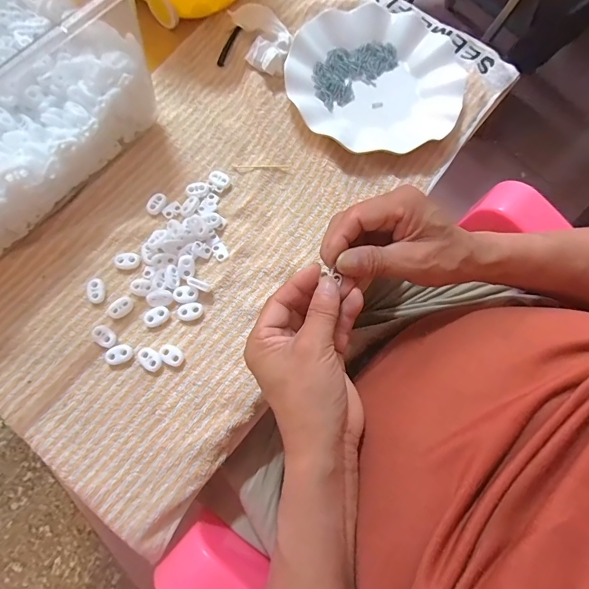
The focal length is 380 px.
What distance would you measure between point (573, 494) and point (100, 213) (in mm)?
409

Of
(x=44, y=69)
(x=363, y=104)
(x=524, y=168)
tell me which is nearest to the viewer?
(x=44, y=69)

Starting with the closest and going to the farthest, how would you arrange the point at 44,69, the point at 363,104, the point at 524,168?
the point at 44,69 < the point at 363,104 < the point at 524,168

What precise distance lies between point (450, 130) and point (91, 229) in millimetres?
370

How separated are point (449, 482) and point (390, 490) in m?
0.041

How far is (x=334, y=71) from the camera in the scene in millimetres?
408

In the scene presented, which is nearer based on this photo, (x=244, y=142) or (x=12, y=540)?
(x=244, y=142)

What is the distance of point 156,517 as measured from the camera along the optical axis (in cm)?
29.6

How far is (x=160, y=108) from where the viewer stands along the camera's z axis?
39.5cm

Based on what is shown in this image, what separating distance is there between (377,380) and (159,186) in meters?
0.274

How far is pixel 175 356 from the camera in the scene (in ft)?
1.062

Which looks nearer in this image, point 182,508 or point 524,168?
point 182,508

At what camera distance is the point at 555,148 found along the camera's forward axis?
3.359 feet

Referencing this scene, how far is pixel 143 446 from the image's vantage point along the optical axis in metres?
0.309

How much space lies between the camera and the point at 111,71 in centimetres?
30.5

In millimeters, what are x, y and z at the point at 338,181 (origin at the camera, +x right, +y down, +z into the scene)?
(44, -112, 375)

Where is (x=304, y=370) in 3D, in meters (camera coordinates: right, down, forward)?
(0.007, 0.049, 0.246)

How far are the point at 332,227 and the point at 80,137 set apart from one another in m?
0.224

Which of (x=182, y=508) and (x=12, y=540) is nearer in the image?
(x=182, y=508)

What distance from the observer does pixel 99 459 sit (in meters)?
0.305

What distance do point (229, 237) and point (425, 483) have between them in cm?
25.6

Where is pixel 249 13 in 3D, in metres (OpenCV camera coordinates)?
(-0.049, -0.302, 0.406)

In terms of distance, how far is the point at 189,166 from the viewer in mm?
382
